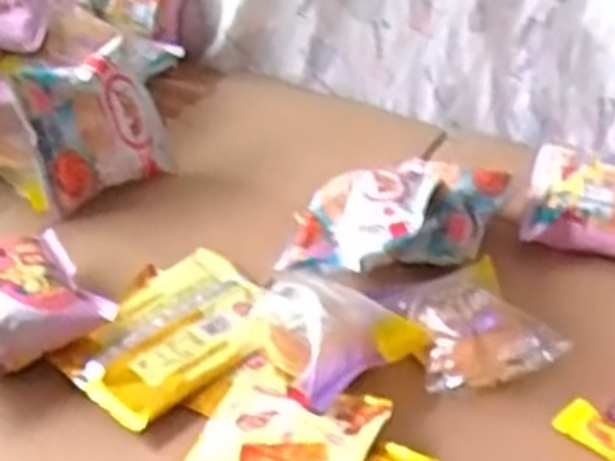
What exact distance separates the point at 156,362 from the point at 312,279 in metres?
0.118

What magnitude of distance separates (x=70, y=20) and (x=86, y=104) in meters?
0.161

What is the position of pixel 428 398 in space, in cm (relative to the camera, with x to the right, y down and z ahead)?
(7.9, 11.0, 66.2)

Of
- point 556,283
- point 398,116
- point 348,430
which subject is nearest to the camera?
point 348,430

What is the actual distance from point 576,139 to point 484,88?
0.089 m

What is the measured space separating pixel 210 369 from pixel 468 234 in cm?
21.6

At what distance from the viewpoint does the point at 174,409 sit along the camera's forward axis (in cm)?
63.7

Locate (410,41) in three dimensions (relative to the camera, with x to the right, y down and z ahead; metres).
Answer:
(0.090, -0.167, 0.898)

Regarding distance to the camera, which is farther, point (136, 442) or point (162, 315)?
point (162, 315)

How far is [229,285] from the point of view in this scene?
72.3cm

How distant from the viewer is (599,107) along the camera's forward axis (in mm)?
843

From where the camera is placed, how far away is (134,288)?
0.726 m

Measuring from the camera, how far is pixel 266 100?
967mm

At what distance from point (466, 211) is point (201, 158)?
9.98 inches

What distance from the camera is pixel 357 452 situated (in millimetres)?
599

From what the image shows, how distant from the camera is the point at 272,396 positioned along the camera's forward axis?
25.02 inches

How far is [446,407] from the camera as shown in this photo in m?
0.658

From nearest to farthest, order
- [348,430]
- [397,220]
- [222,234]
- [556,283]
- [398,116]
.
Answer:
1. [348,430]
2. [397,220]
3. [556,283]
4. [222,234]
5. [398,116]

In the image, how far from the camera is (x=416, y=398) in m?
0.661

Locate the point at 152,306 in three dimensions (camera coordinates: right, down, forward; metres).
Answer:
(-0.109, 0.054, 0.698)

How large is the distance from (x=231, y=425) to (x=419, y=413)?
0.410 ft

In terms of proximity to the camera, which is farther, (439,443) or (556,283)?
(556,283)

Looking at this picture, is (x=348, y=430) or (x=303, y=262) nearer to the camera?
(x=348, y=430)
